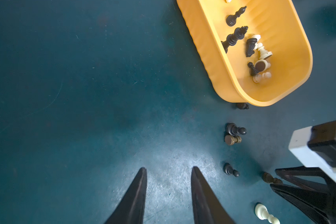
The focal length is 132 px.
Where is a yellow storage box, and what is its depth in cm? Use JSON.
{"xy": [209, 56], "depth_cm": 20.1}
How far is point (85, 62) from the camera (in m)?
0.185
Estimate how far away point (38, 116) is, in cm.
16.4
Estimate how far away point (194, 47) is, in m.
0.232
